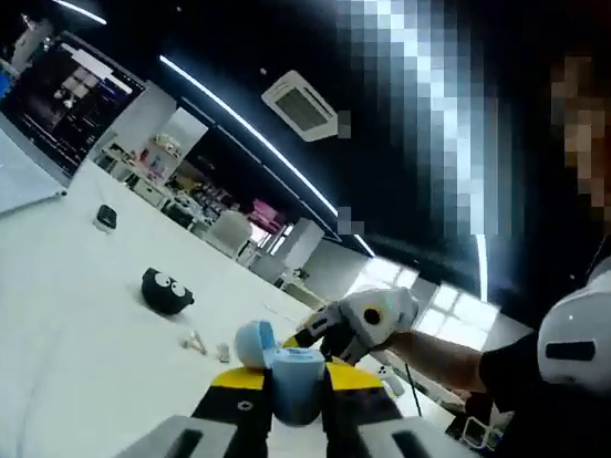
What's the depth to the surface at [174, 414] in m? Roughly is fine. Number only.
0.1
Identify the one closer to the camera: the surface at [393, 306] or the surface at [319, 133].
surface at [393, 306]
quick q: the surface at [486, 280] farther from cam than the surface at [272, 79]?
yep
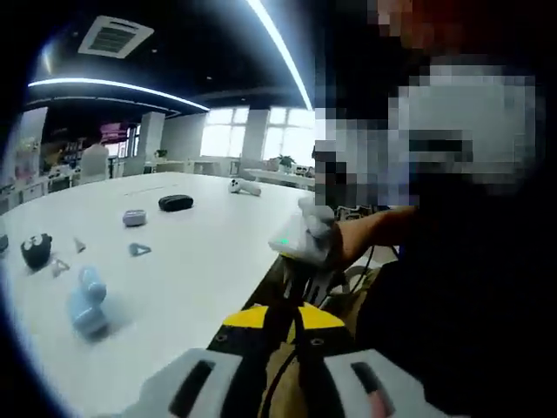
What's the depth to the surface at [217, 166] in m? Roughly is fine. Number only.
4.8
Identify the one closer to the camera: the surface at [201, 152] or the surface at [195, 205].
surface at [195, 205]
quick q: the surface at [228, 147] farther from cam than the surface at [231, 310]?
yep
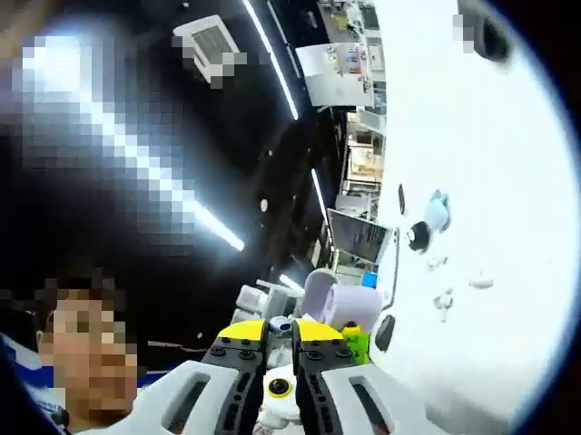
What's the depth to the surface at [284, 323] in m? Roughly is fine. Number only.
0.1
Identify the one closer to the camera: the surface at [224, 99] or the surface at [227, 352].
surface at [227, 352]
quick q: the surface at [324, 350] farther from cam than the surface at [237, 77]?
nope
